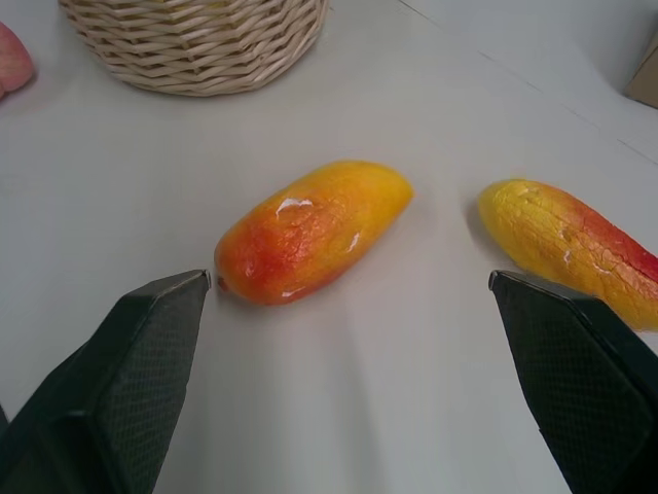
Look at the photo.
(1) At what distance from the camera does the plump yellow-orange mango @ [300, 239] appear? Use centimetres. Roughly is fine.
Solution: 20
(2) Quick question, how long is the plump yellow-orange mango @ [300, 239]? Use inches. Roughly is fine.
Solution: 4
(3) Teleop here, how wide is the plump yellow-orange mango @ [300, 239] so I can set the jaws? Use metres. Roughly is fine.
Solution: 0.05
